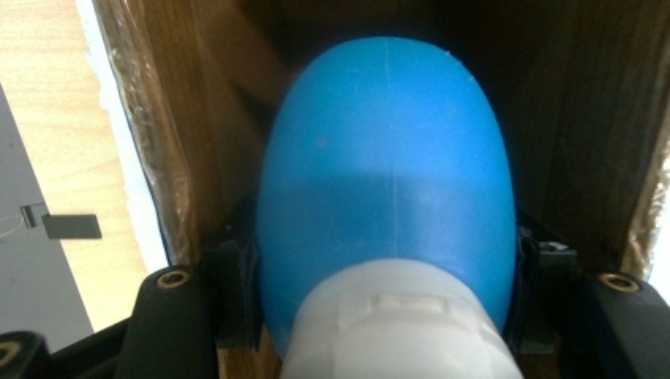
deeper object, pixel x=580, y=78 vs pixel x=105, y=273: pixel x=105, y=273
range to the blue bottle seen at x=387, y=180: 6.7 cm
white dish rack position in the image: white dish rack not found
